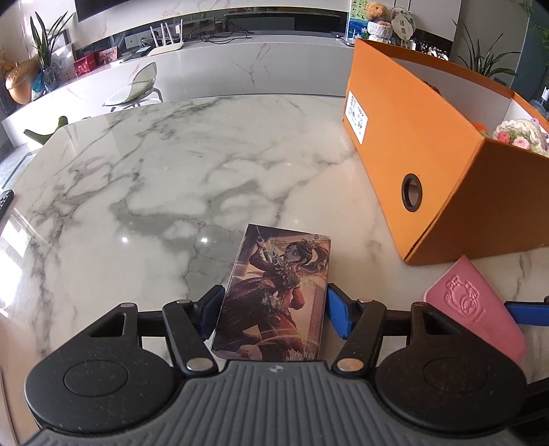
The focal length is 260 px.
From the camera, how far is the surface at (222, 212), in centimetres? 20.9 cm
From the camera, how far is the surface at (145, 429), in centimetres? 3.6 cm
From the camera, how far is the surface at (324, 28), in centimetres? 116.7 cm
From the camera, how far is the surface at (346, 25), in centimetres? 110.4 cm
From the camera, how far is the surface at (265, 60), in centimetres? 109.9 cm
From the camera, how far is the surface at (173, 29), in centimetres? 103.9 cm
